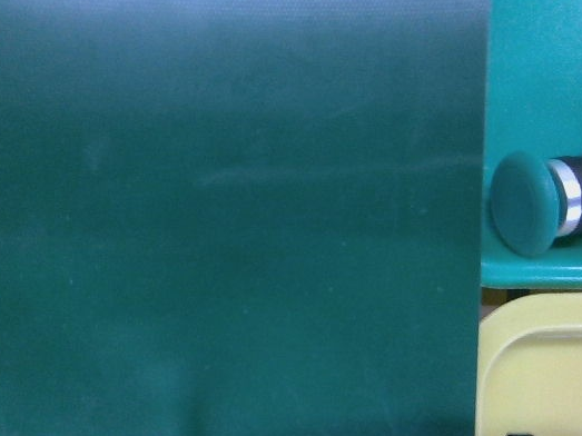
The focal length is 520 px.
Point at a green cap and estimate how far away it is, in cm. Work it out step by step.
Position in the image: (524, 200)
Endpoints: (525, 152), (525, 255)
Size in the image = 255 - 152 = 103 px
Real size ≈ 3.7 cm
Depth = focal length × real size / size in the image = 520 × 3.7 / 103 = 18.7 cm
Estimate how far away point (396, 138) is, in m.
0.14
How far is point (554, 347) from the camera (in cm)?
22.6
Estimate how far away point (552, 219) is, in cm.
17.7
